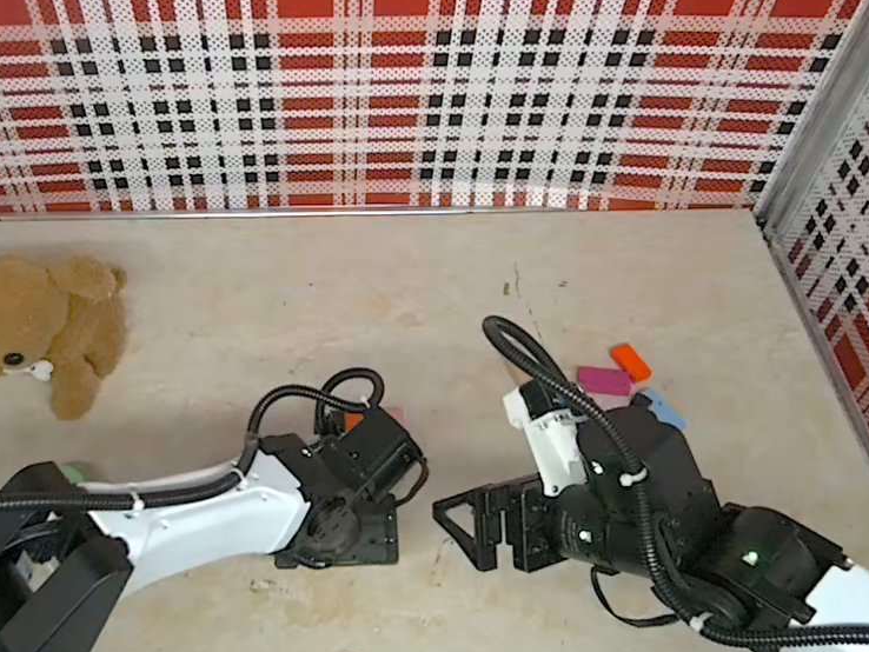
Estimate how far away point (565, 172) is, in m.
1.252
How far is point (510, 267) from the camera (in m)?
1.181
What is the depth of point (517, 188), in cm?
127.4
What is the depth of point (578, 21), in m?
1.043
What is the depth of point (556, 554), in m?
0.667
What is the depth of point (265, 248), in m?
1.217
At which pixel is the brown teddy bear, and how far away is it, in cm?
(61, 324), 95.7 cm
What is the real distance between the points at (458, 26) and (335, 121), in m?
0.211
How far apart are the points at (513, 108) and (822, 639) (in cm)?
80.2
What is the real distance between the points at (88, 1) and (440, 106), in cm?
46.4
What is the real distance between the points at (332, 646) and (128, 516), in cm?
42.9
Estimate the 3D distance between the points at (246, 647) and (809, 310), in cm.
87.3
